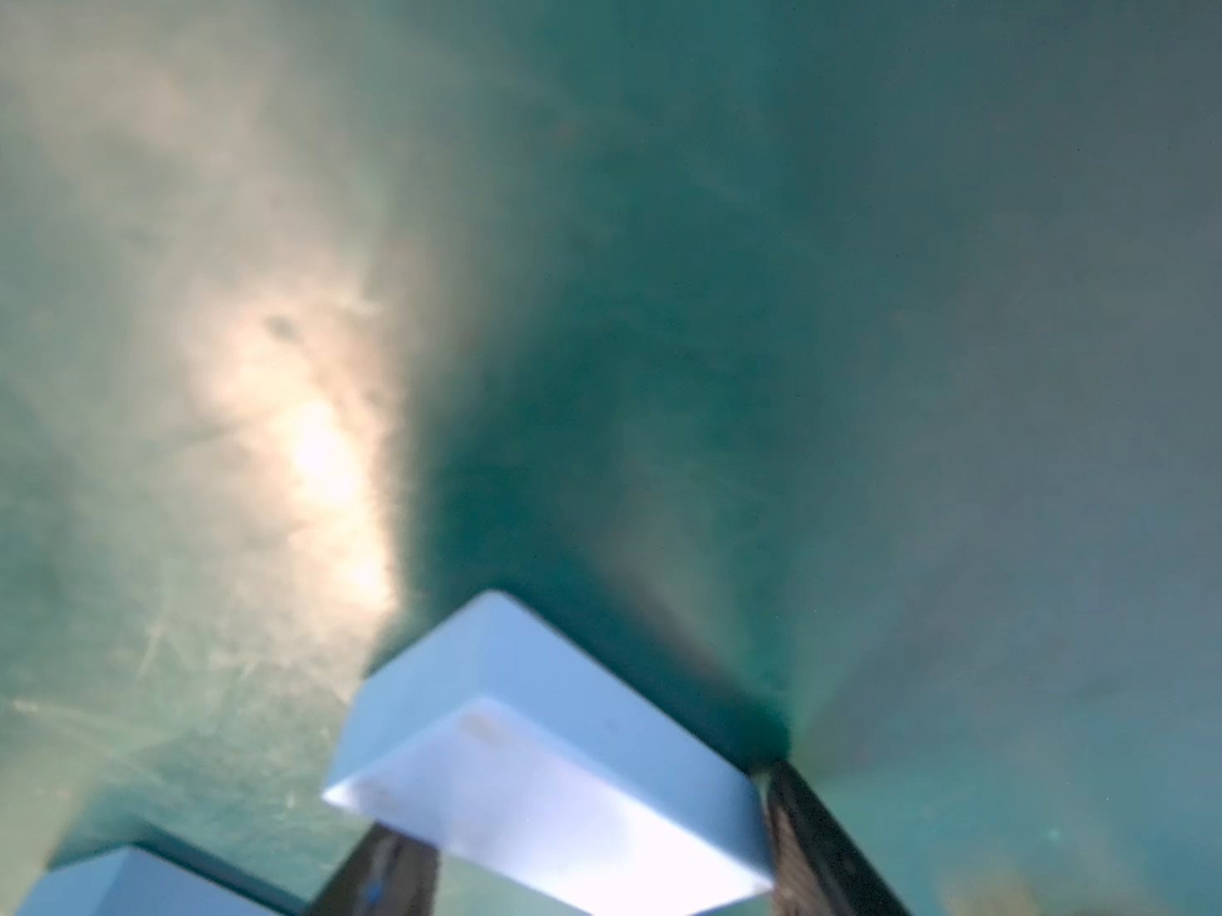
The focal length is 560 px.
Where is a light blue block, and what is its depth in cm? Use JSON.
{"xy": [503, 752], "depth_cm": 6.1}
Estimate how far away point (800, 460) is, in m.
0.06
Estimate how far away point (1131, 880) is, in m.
0.12
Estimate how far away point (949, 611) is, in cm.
6.9
